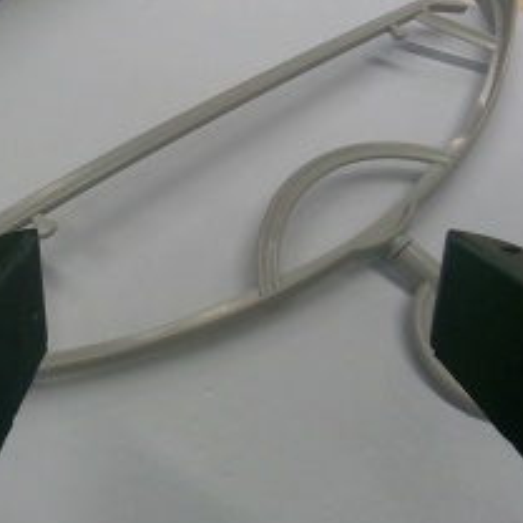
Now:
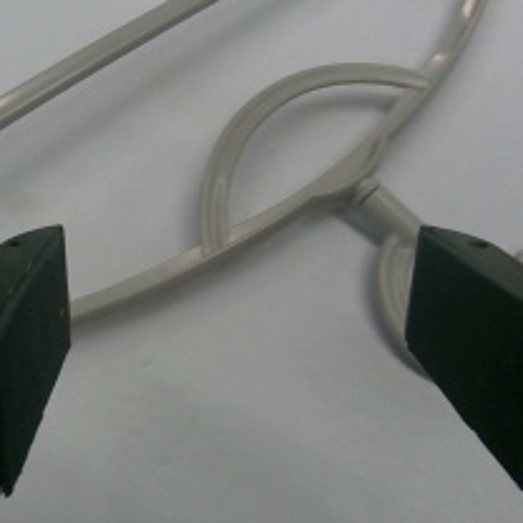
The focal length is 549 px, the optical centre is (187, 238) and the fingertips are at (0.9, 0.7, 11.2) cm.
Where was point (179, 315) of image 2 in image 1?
[237, 347]
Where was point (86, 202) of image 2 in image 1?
[155, 253]
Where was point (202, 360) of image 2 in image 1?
[258, 387]
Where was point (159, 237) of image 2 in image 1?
[217, 284]
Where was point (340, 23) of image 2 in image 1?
[372, 111]
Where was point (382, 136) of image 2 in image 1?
[412, 201]
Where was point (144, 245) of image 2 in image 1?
[205, 288]
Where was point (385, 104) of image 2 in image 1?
[414, 177]
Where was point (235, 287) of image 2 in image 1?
[286, 325]
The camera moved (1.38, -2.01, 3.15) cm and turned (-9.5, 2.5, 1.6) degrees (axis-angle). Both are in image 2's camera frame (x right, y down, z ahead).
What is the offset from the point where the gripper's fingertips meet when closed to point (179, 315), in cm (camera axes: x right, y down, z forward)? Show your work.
In image 1: (237, 347)
Lens distortion: small
With the camera's turn undone = (237, 347) rotated by (9.5, -2.5, -1.6) degrees = (214, 253)
Parallax in y = 253 - 315 = -62 px
Pixels from centre = 253 - 238 = 15 px
Depth = (focal length * move down - pixels from centre * move ahead) / parallax = (549 * (-2.01) - 15 * 3.15) / (-62) = (-1103.49 - 47.25) / (-62) = -1150.74 / (-62) = 18.6 cm
Right of the camera = (x - centre x) * depth / focal length = (179 - 187) * 18.6 / 549 = -0.3 cm
Down from the camera = (y - centre y) * depth / focal length = (315 - 238) * 18.6 / 549 = 2.6 cm
Offset = (right, down, depth) - fingertips = (-0.3, 2.6, 18.6) - (0.9, 0.7, 11.2) = (-1.2, 1.9, 7.4) cm
Between the fingers? no
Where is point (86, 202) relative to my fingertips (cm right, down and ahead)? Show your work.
In image 1: (155, 253)
Lens distortion: small
With the camera's turn undone = (155, 253) rotated by (9.5, -2.5, -1.6) degrees = (130, 163)
Parallax in x = 130 - 86 = 44 px
Pixels from centre = 130 - 187 = -57 px
Depth = (focal length * move right - pixels from centre * move ahead) / parallax = (549 * 1.38 - (-57) * 3.15) / 44 = (757.62 - (-179.55)) / 44 = 937.17 / 44 = 21.3 cm
Right of the camera = (x - centre x) * depth / focal length = (86 - 187) * 21.3 / 549 = -3.9 cm
Down from the camera = (y - centre y) * depth / focal length = (202 - 238) * 21.3 / 549 = -1.4 cm
Offset = (right, down, depth) - fingertips = (-3.9, -1.4, 21.3) - (0.9, 0.7, 11.2) = (-4.8, -2.1, 10.1) cm
Between the fingers? no
